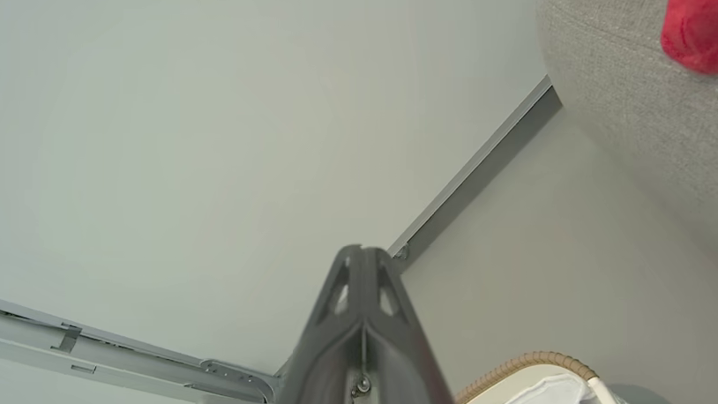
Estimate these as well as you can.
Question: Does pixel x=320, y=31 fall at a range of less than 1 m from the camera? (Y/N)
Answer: Y

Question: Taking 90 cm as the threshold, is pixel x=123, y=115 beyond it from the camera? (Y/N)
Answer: N

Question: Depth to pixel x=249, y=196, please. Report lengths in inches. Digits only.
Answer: 27.5

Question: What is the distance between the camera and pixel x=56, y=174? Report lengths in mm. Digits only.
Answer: 615

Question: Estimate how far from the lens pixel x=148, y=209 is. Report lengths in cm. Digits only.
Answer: 67.9

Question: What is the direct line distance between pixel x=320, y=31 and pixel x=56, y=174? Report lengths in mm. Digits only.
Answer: 432

